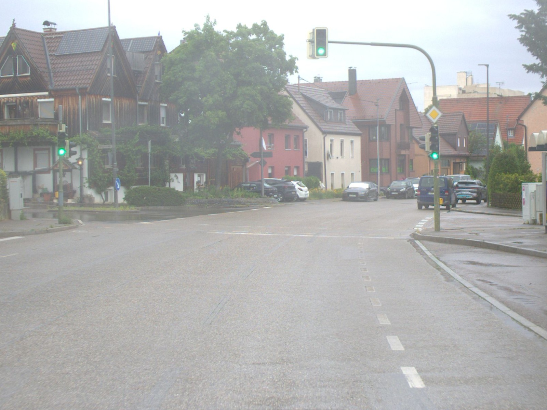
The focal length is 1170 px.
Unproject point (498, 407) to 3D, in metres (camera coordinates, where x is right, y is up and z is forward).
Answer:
(1.58, -1.41, 8.22)

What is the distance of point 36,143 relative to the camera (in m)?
62.5

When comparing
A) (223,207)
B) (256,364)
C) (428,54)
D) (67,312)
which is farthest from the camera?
(223,207)

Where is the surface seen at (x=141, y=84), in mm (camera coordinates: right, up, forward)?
(-7601, 6881, 67364)

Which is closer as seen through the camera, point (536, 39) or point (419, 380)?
point (419, 380)

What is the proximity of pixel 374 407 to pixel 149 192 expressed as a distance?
54.3m

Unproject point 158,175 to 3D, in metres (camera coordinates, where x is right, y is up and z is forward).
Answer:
(-6.77, 1.73, 68.76)

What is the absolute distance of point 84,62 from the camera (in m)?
65.0

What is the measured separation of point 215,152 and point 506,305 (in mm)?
59762

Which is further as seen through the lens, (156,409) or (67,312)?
(67,312)

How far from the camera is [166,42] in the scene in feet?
230

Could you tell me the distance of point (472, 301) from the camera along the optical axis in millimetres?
16304

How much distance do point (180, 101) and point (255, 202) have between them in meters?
7.02

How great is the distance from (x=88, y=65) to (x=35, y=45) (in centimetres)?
322

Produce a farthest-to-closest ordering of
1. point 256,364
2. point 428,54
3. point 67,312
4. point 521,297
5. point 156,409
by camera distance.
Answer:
point 428,54, point 521,297, point 67,312, point 256,364, point 156,409

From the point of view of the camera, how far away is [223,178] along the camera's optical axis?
7721 centimetres

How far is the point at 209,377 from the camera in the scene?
953 centimetres

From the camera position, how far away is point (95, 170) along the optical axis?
6372cm

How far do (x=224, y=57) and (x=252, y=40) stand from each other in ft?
8.60

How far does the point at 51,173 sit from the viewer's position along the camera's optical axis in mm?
64900

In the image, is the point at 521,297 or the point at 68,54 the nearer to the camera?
the point at 521,297

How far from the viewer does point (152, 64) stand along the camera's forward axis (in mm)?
68664

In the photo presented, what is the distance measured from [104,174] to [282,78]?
1150 centimetres
